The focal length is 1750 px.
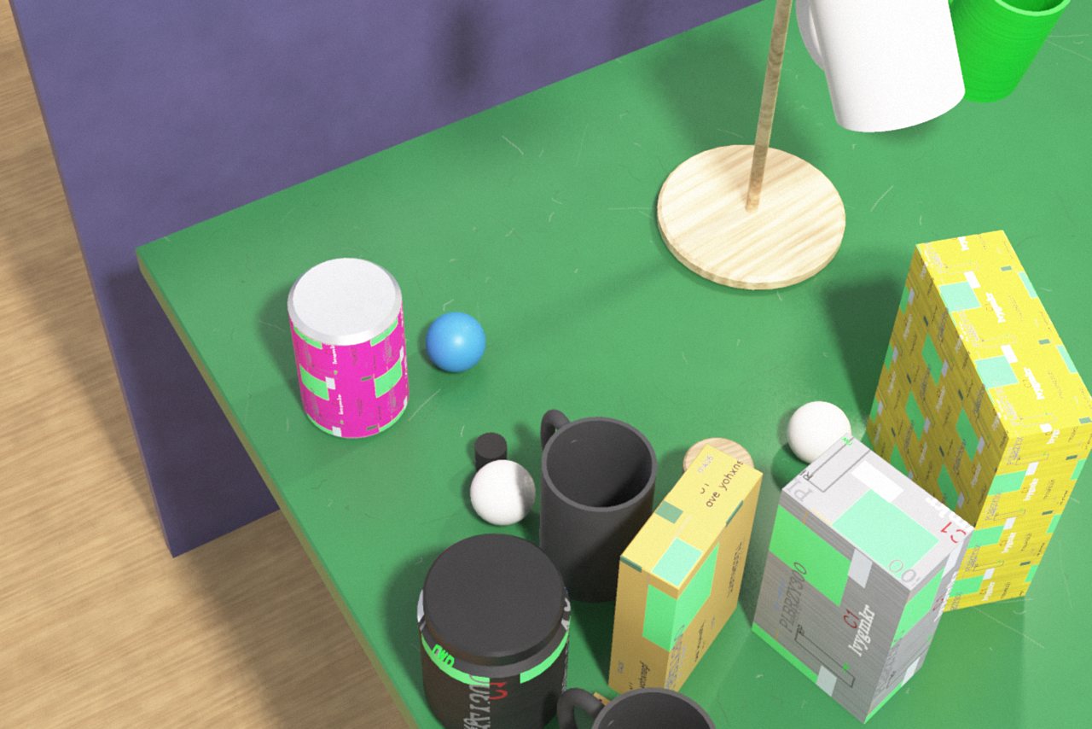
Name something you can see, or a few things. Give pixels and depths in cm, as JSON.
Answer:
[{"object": "box", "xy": [983, 409], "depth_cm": 100.0}]

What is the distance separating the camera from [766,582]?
1.060 meters

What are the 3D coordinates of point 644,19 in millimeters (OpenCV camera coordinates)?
(94, -328, 1660)

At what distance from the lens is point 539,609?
99.1 centimetres

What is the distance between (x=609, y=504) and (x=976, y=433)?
0.253 m

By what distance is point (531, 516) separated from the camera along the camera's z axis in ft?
3.812

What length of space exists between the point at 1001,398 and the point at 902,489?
0.077 meters

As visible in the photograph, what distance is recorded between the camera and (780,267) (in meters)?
1.282

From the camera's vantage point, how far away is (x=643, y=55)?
4.733ft

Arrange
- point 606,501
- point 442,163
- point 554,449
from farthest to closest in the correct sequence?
point 442,163
point 606,501
point 554,449

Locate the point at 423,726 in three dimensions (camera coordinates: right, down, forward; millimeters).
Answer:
(-75, 221, 1066)

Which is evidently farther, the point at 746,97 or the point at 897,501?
the point at 746,97

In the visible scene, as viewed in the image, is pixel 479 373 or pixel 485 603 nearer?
pixel 485 603

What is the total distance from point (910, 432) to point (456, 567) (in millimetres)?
317

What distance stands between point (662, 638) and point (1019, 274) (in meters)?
0.305

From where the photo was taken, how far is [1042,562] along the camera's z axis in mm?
1146

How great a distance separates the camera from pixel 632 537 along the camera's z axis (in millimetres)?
1073

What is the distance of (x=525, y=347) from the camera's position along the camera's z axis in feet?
4.101
